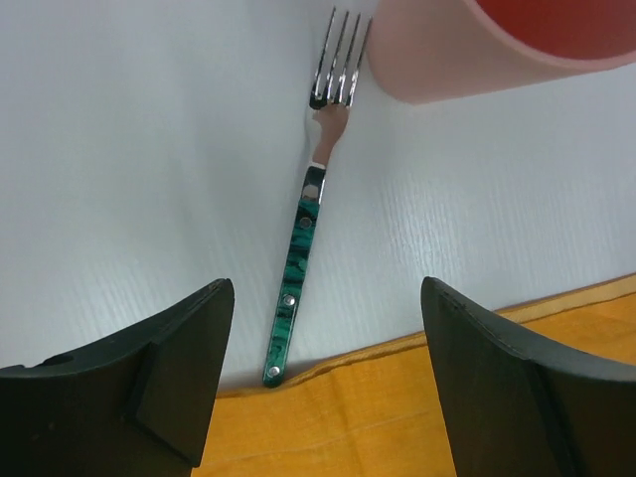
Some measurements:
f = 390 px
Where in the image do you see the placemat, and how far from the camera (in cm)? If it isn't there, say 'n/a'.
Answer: [397, 417], 25 centimeters
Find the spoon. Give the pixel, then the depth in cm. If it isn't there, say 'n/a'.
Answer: n/a
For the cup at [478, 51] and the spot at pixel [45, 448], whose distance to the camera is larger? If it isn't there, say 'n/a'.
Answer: the cup at [478, 51]
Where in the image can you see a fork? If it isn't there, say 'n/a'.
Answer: [303, 238]
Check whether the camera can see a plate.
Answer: no
